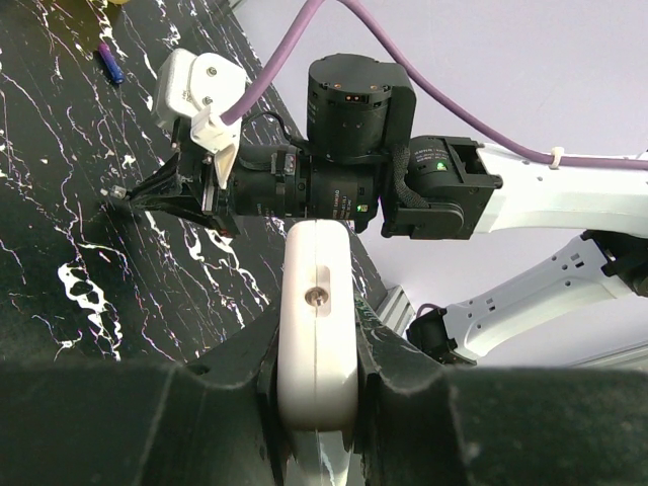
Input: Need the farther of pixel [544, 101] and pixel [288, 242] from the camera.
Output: pixel [544, 101]
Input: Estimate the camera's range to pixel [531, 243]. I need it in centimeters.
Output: 76.6
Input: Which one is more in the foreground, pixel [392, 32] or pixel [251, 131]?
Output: pixel [251, 131]
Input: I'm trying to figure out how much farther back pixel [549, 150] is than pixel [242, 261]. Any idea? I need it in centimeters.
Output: 25.2
